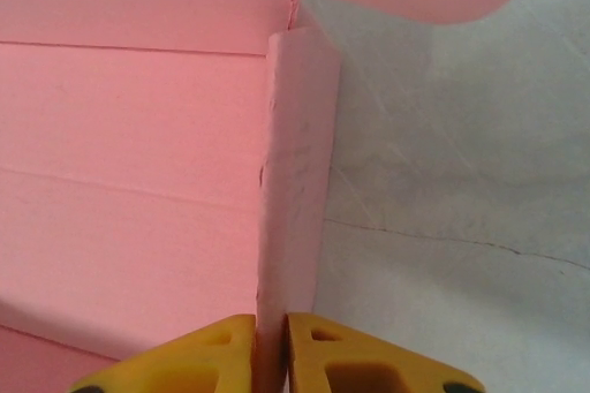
Wrist image vertical direction from the gripper's centerline for the paper box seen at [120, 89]:
up
lateral correction for the paper box:
left
the paper box camera depth (cm):
13.4
